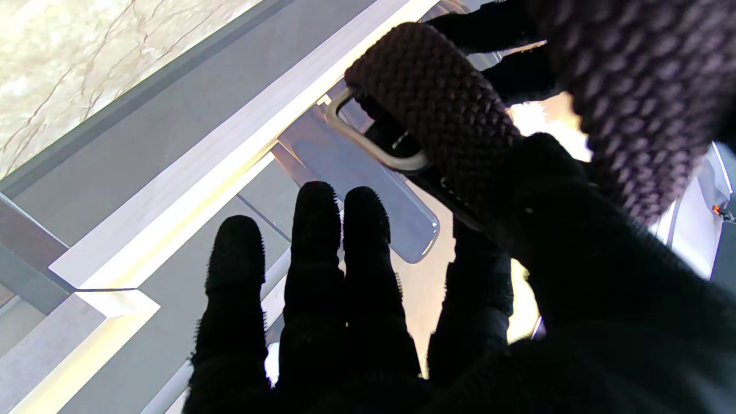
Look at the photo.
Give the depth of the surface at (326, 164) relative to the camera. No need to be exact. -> 16in
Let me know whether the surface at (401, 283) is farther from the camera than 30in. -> No
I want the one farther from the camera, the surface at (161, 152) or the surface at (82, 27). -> The surface at (161, 152)
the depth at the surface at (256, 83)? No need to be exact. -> 15in
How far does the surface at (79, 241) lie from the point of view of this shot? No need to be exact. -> 12in
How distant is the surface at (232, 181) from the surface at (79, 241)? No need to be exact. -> 6in
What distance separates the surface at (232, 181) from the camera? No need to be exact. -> 14in
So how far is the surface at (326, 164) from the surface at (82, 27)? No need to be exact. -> 10in
